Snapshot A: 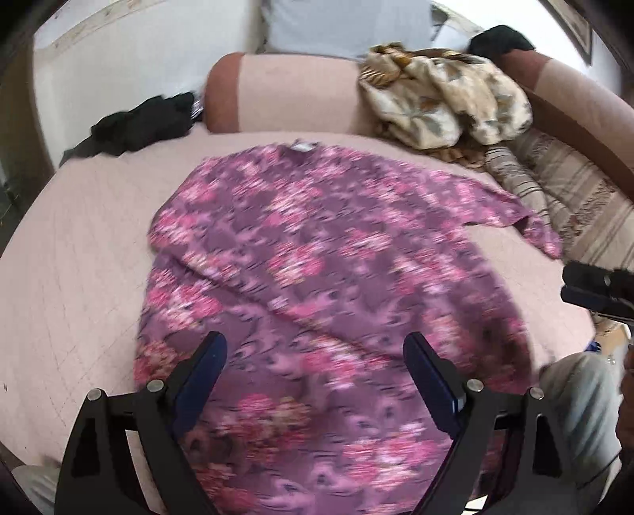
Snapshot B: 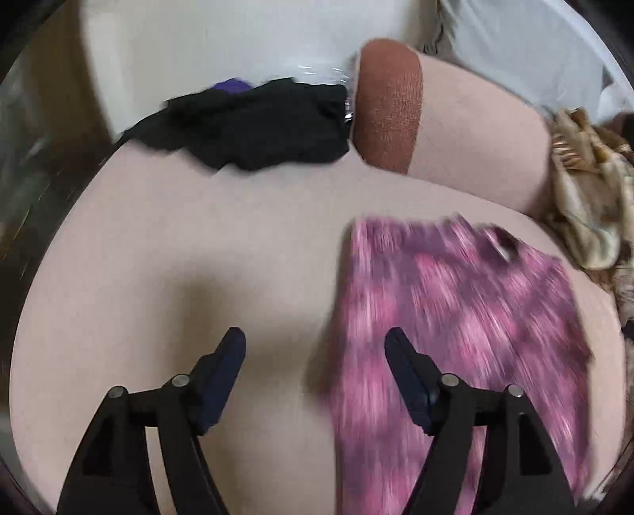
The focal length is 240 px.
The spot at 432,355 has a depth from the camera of 0.18 m.
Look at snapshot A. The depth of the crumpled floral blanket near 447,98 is 0.41 m.
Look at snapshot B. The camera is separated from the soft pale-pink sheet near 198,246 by 0.23 m.
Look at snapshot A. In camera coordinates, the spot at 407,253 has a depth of 0.27 m.
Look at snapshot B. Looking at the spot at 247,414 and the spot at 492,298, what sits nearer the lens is the spot at 247,414.
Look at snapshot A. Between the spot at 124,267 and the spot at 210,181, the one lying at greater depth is the spot at 210,181.
